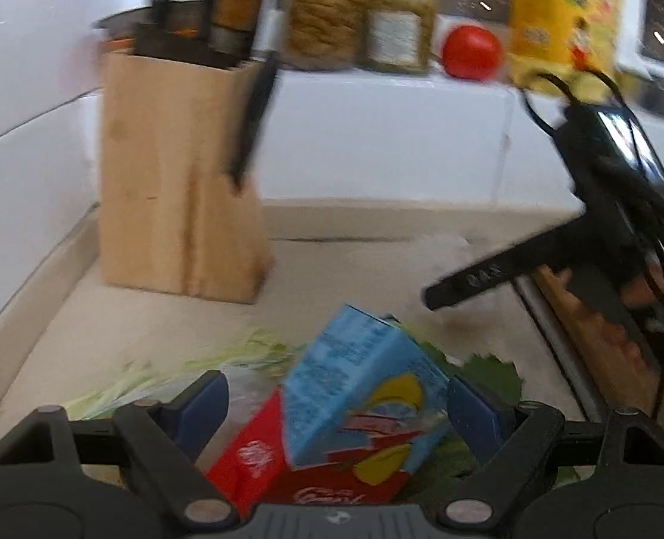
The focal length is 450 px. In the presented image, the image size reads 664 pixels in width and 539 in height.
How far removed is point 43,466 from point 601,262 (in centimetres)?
26.6

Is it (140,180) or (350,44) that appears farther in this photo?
(350,44)

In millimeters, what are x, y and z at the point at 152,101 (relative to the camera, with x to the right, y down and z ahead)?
(-131, -122, 288)

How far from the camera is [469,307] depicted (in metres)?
0.373

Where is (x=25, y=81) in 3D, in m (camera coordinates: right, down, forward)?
(-0.267, -0.165, 0.293)

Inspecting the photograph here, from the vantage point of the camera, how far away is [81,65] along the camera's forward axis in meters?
0.381

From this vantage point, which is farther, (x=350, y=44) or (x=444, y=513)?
(x=350, y=44)

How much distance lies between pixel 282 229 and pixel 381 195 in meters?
0.109

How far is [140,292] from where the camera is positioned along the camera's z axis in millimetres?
385

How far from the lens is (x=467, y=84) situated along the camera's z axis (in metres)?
0.409

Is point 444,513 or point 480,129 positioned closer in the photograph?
point 444,513

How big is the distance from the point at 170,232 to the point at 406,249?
0.235 meters

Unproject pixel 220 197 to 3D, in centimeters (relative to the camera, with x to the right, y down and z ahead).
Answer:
(-8.6, -5.5, 33.1)

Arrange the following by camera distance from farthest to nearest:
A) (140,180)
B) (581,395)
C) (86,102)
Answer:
(86,102) > (140,180) > (581,395)

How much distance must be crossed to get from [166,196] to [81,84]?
0.671 ft

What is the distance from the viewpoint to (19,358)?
0.292 meters

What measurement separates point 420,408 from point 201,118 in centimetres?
23.7

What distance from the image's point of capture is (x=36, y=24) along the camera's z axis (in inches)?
11.28

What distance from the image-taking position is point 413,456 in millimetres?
183

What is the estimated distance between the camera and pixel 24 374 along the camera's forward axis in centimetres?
28.5

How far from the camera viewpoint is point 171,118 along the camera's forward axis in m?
0.294

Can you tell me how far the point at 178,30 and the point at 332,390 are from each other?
27.7 centimetres

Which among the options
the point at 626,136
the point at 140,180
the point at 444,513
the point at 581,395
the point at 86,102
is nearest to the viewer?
the point at 444,513
